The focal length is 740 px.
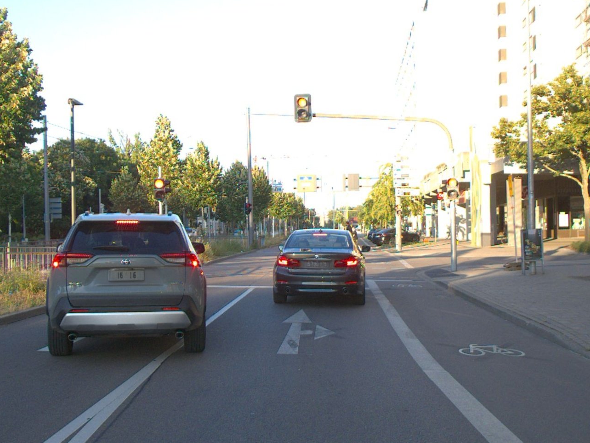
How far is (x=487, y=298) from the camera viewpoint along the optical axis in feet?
48.2

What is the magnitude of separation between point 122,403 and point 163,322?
1.18 m

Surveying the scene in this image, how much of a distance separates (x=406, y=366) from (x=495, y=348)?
1.72m

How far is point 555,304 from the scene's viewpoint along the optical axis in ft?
41.3

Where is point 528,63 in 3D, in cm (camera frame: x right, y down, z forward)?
(671, -434, 2153)

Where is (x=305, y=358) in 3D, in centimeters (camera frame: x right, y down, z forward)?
(12, 150, 854)

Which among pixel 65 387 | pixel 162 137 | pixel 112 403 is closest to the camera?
pixel 112 403

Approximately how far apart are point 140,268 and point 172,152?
27.8 meters

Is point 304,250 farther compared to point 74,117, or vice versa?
point 74,117

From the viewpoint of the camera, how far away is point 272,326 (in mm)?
11300

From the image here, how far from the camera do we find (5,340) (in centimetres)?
967

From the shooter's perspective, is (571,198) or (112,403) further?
(571,198)

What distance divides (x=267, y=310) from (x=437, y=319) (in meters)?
3.09

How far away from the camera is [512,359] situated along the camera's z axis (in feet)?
28.4

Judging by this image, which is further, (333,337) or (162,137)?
(162,137)

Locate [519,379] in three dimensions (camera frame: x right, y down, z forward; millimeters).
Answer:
(2242, 1509, 7433)

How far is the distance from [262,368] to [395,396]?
1.79 m

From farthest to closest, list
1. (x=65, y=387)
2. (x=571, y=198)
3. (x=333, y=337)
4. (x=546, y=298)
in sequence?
(x=571, y=198), (x=546, y=298), (x=333, y=337), (x=65, y=387)

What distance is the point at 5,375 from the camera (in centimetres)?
754

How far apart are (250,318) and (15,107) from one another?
712 cm

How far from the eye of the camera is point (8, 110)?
50.8 feet

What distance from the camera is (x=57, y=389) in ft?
22.4

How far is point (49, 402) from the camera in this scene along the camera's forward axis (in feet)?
21.1
